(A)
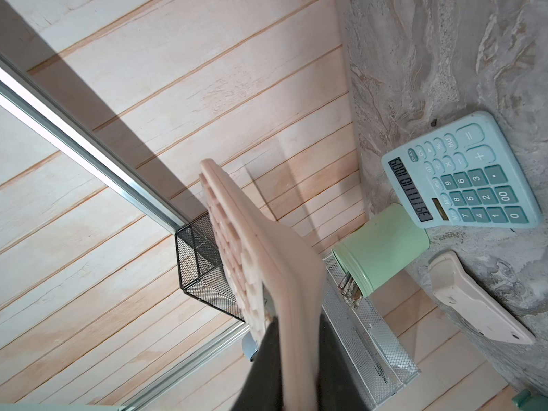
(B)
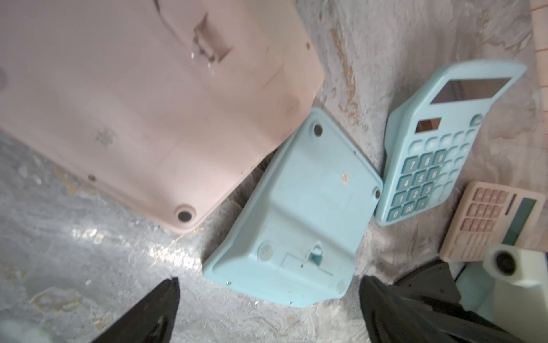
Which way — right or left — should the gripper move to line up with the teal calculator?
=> Right.
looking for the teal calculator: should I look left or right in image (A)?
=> Right.
